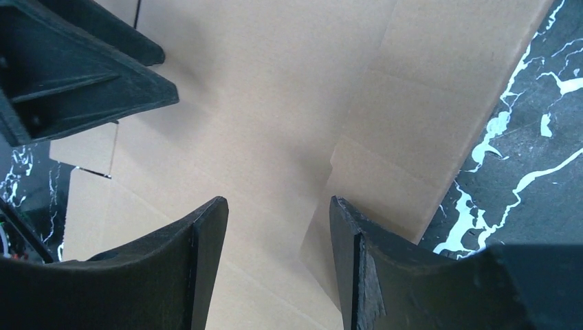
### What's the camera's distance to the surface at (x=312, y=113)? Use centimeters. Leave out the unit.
19.5

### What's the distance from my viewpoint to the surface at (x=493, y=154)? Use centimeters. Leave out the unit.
15.4

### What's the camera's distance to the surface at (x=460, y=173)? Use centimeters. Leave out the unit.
16.2

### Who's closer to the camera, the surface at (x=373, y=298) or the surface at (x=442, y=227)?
surface at (x=373, y=298)

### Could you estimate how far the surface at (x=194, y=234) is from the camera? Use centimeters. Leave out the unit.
9.8

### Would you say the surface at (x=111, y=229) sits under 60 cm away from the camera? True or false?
true

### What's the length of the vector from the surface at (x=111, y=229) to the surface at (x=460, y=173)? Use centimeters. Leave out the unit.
32.6

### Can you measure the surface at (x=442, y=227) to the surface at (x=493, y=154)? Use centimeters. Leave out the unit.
4.8

